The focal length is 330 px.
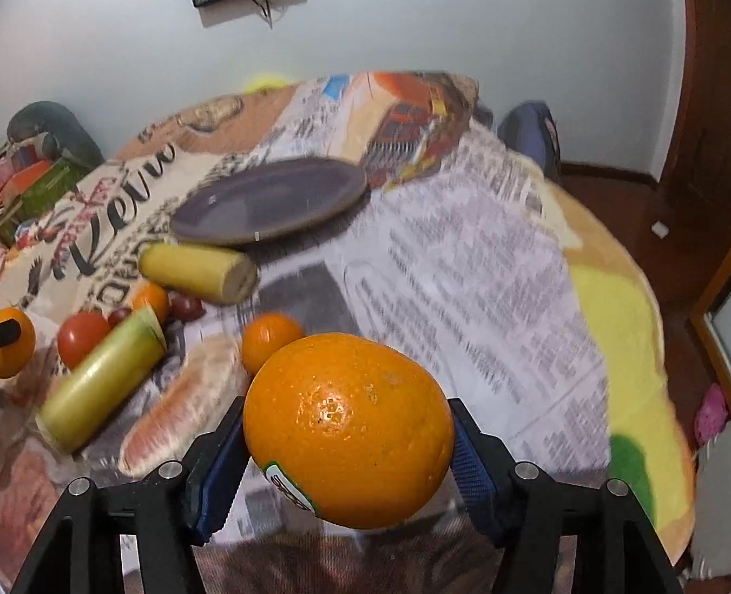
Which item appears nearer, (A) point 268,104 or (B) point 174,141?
(B) point 174,141

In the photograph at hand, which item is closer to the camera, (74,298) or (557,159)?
(74,298)

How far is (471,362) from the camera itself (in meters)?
0.17

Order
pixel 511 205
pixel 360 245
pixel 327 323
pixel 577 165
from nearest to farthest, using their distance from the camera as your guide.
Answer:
pixel 327 323 → pixel 360 245 → pixel 511 205 → pixel 577 165

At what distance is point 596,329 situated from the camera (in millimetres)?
185

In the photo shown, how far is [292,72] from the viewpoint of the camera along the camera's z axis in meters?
1.10

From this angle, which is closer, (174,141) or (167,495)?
(167,495)

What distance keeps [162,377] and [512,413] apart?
207 mm

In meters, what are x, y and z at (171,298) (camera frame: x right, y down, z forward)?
(-0.144, -0.001, 0.219)

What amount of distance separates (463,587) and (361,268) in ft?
0.68

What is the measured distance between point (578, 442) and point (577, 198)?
161.1 cm

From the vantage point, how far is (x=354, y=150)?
38.1cm

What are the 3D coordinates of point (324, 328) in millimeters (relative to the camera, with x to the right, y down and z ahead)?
(-26, 19, 206)

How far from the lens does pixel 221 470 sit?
72 millimetres

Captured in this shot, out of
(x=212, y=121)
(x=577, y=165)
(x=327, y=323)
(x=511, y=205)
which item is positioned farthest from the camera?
(x=577, y=165)

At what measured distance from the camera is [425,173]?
1.061ft

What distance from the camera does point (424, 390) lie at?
0.09 metres

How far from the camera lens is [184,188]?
1.272 ft

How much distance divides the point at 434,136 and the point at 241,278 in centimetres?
31.1

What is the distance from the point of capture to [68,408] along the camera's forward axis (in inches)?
5.25

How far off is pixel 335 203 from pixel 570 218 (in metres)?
0.22

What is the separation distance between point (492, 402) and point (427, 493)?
0.09 meters

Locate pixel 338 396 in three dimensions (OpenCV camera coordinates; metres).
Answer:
(-0.007, 0.025, 0.081)
